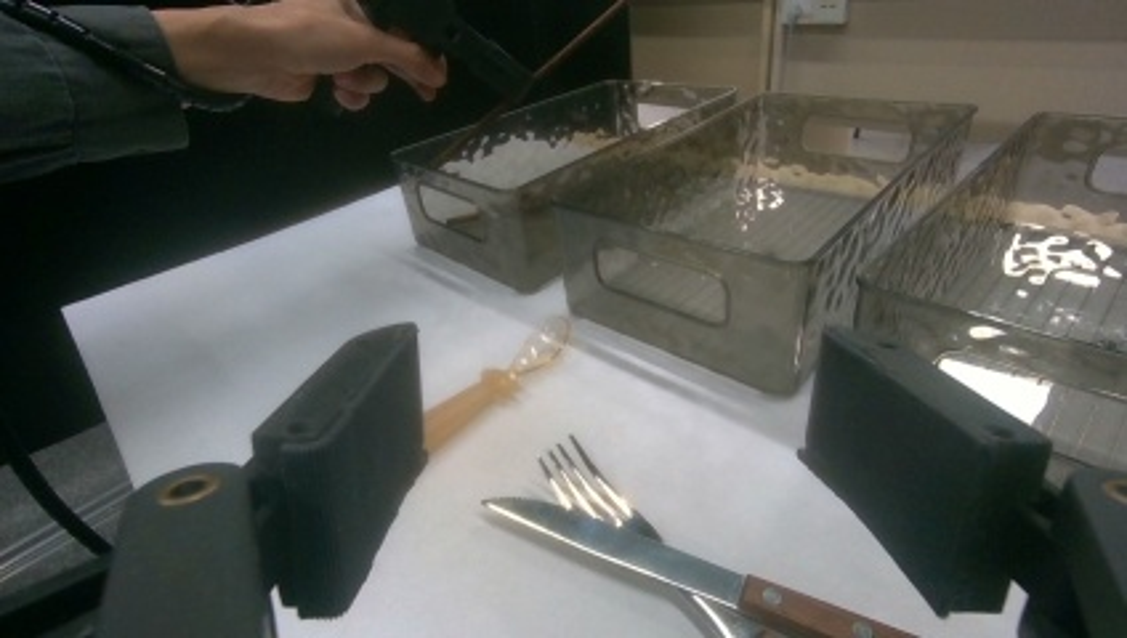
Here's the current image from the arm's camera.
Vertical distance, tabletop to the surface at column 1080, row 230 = 16 mm
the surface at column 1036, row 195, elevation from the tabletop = 34 mm
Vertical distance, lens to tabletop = 198 mm
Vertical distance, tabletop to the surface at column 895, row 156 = 47 mm
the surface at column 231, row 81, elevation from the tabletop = 155 mm
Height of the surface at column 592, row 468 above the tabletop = 0 mm
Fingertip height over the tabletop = 130 mm
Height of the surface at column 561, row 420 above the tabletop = 0 mm
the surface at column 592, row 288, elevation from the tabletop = 31 mm
